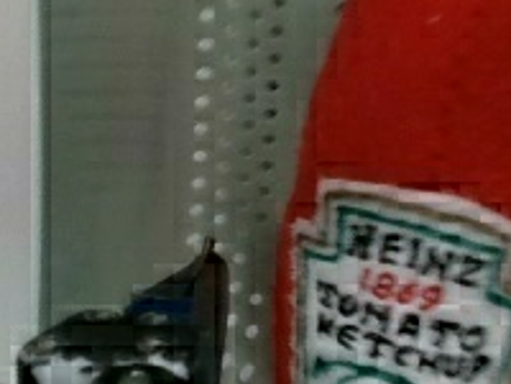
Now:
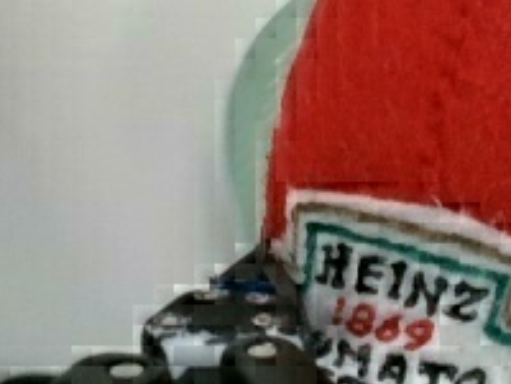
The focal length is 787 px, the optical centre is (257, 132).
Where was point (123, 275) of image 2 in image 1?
out of view
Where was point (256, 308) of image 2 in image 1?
on the gripper
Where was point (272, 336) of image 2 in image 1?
on the gripper
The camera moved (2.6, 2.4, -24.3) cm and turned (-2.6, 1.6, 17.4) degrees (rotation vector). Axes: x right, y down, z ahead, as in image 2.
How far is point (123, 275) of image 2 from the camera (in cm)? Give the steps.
Match in image 1: out of view, so can't triangulate
Depth by eye ≈ 42.3 cm
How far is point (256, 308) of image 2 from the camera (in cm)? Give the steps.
Match in image 1: it moves with the camera, so can't triangulate
Depth by eye ≈ 12.6 cm
